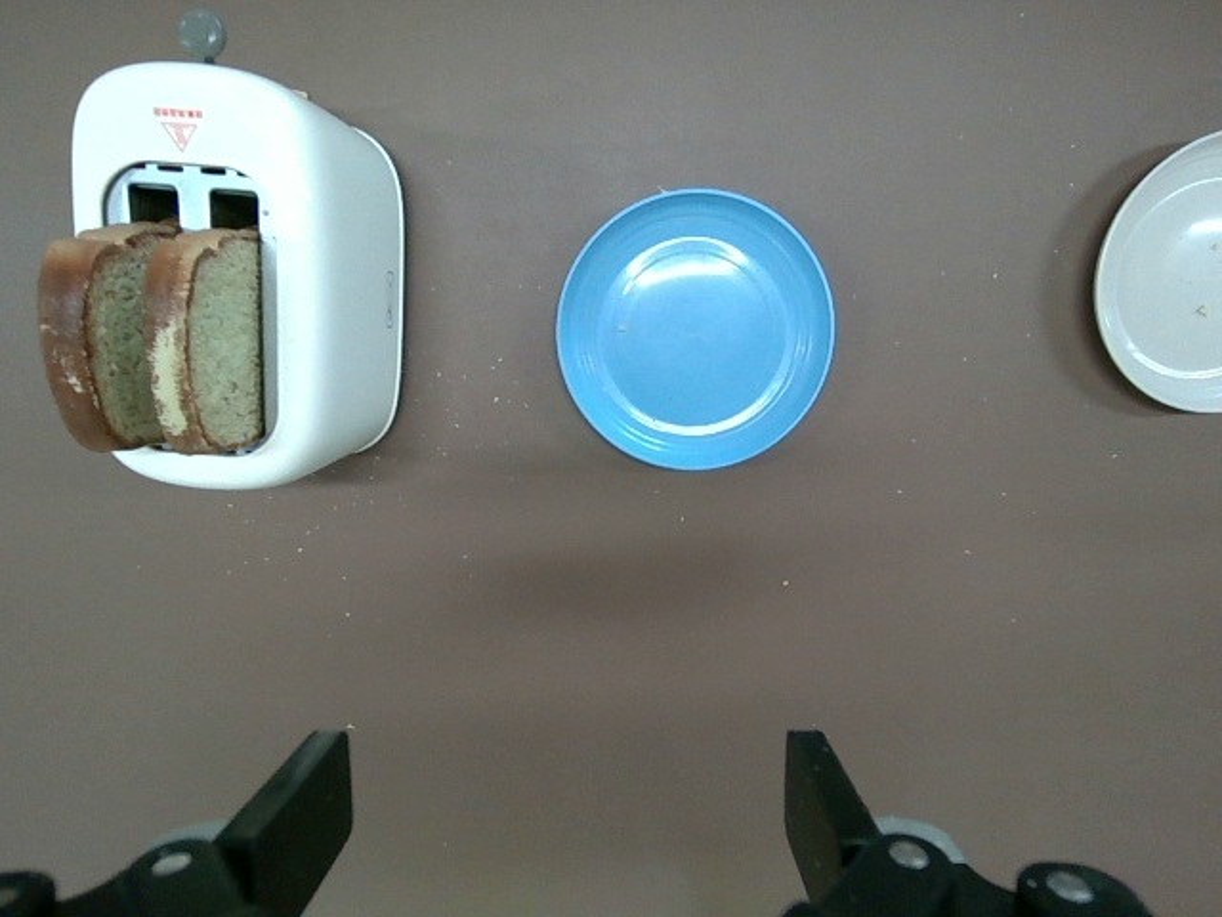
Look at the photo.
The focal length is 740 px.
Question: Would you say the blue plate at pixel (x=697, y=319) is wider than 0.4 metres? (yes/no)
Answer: no

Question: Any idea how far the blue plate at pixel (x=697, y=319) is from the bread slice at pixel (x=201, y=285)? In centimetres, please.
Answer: 32.6 centimetres

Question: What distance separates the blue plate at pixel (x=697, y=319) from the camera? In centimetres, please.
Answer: 54.2 centimetres

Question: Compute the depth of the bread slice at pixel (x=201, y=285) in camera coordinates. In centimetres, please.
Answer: 32.7 centimetres

